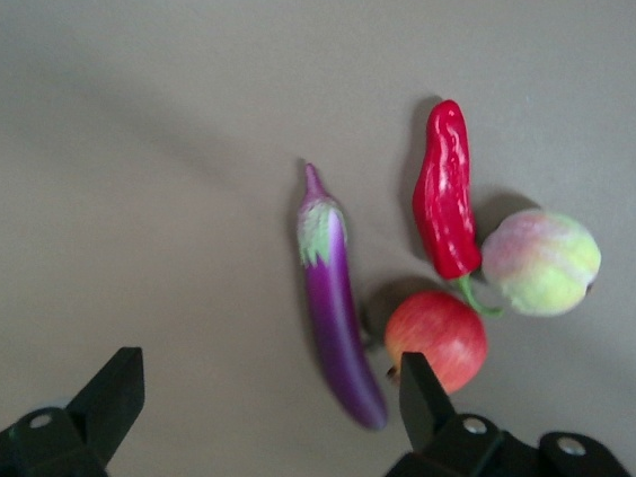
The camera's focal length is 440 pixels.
### From the wrist camera view, is the long glossy purple eggplant near 320,228 on the gripper's left side? Reply YES or NO.
NO

### How far are the fingers' ends from the red chili near 440,200? Report lengths in millimetres. Digits only.
207

### Robot, how far forward along the gripper's axis is the long glossy purple eggplant near 320,228 from your fingertips? Report lengths in millimetres. Digits only.
169

